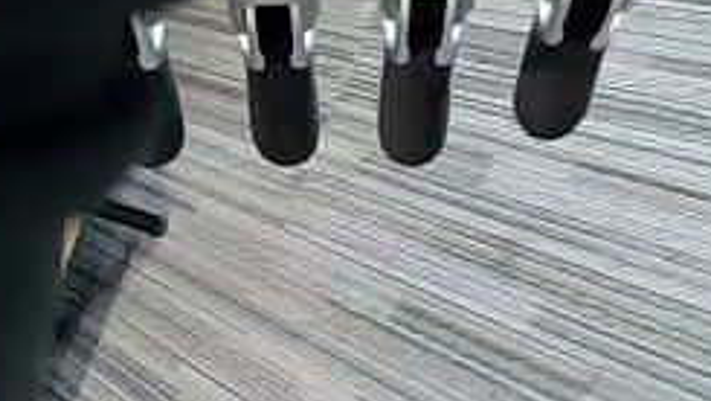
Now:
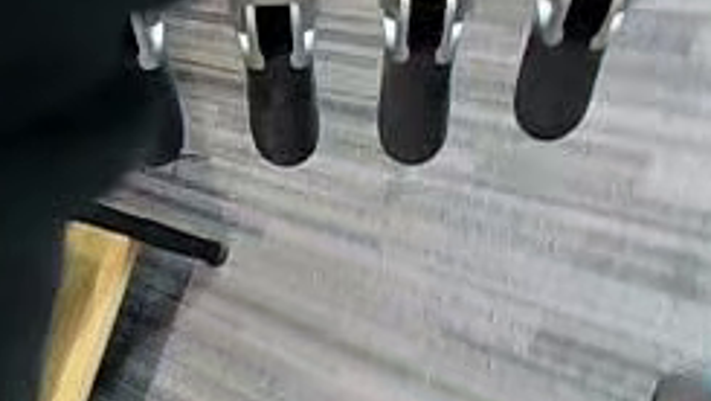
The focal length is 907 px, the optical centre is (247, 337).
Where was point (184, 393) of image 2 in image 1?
[124, 347]
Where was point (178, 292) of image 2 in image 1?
[126, 258]
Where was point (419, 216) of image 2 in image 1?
[317, 201]
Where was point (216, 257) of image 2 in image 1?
[156, 228]
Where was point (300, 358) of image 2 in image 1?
[216, 321]
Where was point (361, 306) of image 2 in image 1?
[266, 276]
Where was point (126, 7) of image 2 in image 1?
on the gripper
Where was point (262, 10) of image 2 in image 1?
on the gripper
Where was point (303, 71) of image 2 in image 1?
on the gripper
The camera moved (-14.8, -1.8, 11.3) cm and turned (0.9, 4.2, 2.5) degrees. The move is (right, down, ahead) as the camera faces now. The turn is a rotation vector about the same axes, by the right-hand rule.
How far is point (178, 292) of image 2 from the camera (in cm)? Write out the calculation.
Same point in image 1: (126, 258)
Lens distortion: small
With the camera's turn undone = (126, 258) rotated by (-0.9, -4.2, -2.5) degrees = (55, 278)
Disparity in x = 55 - 178 = -123 px
Pixels from centre = 55 - 247 = -192 px
Depth = (focal length * move right - pixels from centre * move ahead) / disparity = (907 * (-14.8) - (-192) * 11.3) / (-123) = (-13423.6 - (-2169.6)) / (-123) = -11254 / (-123) = 91.5 cm
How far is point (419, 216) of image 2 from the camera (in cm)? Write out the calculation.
Same point in image 1: (317, 201)
Lens distortion: small
With the camera's turn undone = (317, 201) rotated by (-0.9, -4.2, -2.5) degrees = (245, 214)
Disparity in x = 245 - 419 = -174 px
Pixels from centre = 245 - 247 = -2 px
Depth = (focal length * move right - pixels from centre * move ahead) / disparity = (907 * (-14.8) - (-2) * 11.3) / (-174) = (-13423.6 - (-22.6)) / (-174) = -13401 / (-174) = 77.0 cm
